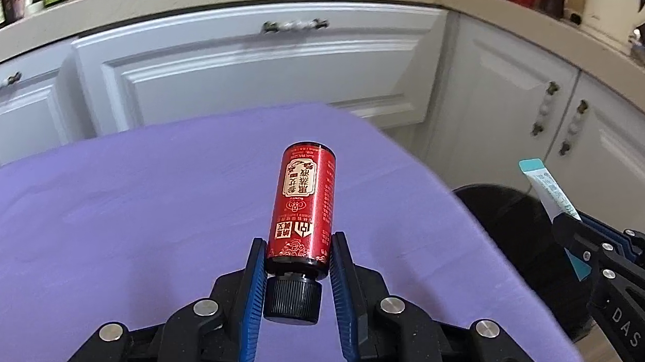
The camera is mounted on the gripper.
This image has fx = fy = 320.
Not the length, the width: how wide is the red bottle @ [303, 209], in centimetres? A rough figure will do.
2
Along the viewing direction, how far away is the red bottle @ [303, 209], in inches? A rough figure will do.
4
